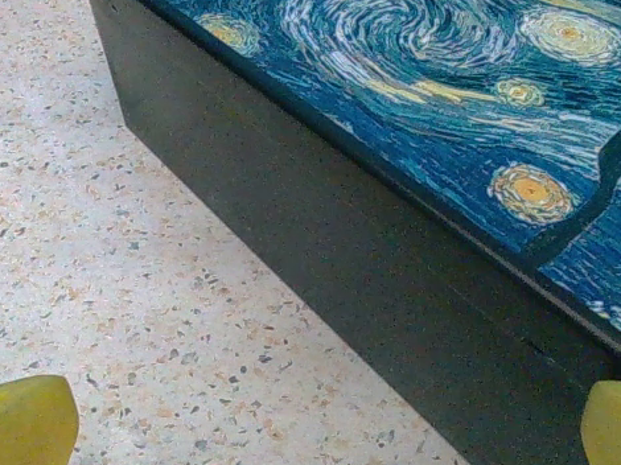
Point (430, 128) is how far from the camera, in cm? The distance between the lens and point (430, 128) is 12.1 centimetres.
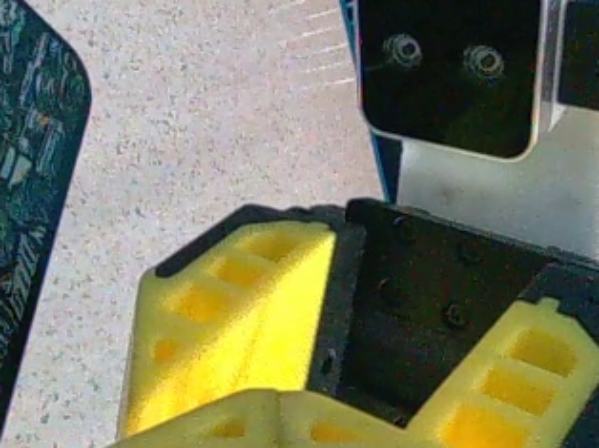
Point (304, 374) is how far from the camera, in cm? The distance between the lens and point (304, 374) is 16.5 centimetres.
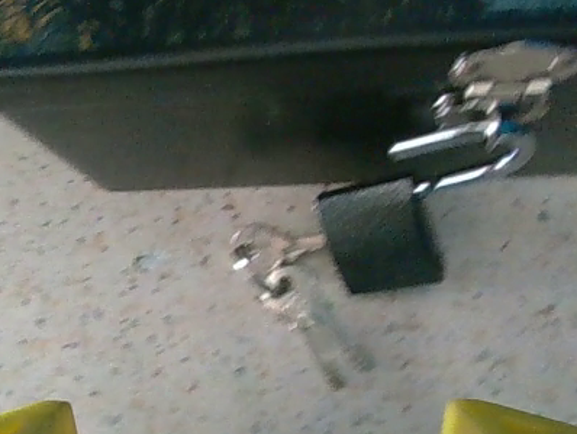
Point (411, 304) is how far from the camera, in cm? The distance between the lens and point (411, 304) is 17.3 centimetres.
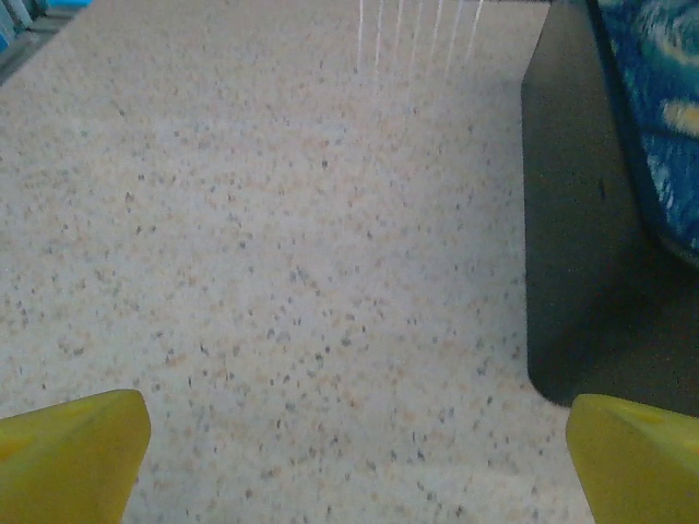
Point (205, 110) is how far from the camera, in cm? The distance between the lens and point (205, 110) is 26.9 centimetres.
